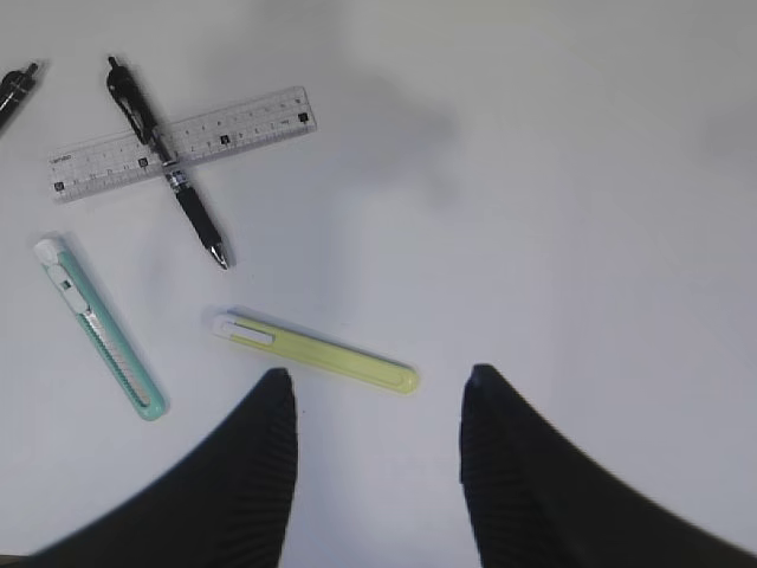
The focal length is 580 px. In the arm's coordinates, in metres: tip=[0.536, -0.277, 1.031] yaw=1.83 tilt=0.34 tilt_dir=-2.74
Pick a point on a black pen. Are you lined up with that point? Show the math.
Black pen: at (122, 85)
Spot straight below the gripper: (386, 266)
Gap right in the picture ≈ -0.160 m
Gap up in the picture ≈ 0.110 m
Picture right, in the arm's axes = (cos(yaw), sin(yaw)) = (cos(1.83), sin(1.83)) = (-0.256, 0.967)
Picture up, in the arm's axes = (-sin(yaw), cos(yaw)) = (-0.967, -0.256)
Move = gap right × picture right + gap up × picture up = -0.160 × (-0.256, 0.967) + 0.110 × (-0.967, -0.256) = (-0.065, -0.183) m
New position = tip + move = (0.536, -0.277) + (-0.065, -0.183) = (0.471, -0.460) m
Length of the move = √((-0.065)² + (-0.183)²) = 0.194 m
Lined up (within 0.02 m)? 0.194 ≥ 0.02, so no
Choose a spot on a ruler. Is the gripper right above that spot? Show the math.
Ruler: at (88, 168)
Spot straight below the gripper: (386, 266)
Gap right in the picture ≈ -0.178 m
Gap up in the picture ≈ 0.060 m
Picture right, in the arm's axes = (cos(yaw), sin(yaw)) = (cos(1.83), sin(1.83)) = (-0.256, 0.967)
Picture up, in the arm's axes = (-sin(yaw), cos(yaw)) = (-0.967, -0.256)
Move = gap right × picture right + gap up × picture up = -0.178 × (-0.256, 0.967) + 0.060 × (-0.967, -0.256) = (-0.012, -0.187) m
New position = tip + move = (0.536, -0.277) + (-0.012, -0.187) = (0.524, -0.464) m
Length of the move = √((-0.012)² + (-0.187)²) = 0.187 m
Lined up (within 0.02 m)? 0.187 ≥ 0.02, so no
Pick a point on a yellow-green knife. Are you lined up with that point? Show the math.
Yellow-green knife: at (296, 346)
Spot straight below the gripper: (386, 266)
Gap right in the picture ≈ -0.055 m
Gap up in the picture ≈ -0.047 m
Picture right, in the arm's axes = (cos(yaw), sin(yaw)) = (cos(1.83), sin(1.83)) = (-0.256, 0.967)
Picture up, in the arm's axes = (-sin(yaw), cos(yaw)) = (-0.967, -0.256)
Move = gap right × picture right + gap up × picture up = -0.055 × (-0.256, 0.967) + (-0.047) × (-0.967, -0.256) = (0.060, -0.041) m
New position = tip + move = (0.536, -0.277) + (0.060, -0.041) = (0.596, -0.318) m
Length of the move = √(0.060² + (-0.041)²) = 0.073 m
Lined up (within 0.02 m)? 0.073 ≥ 0.02, so no
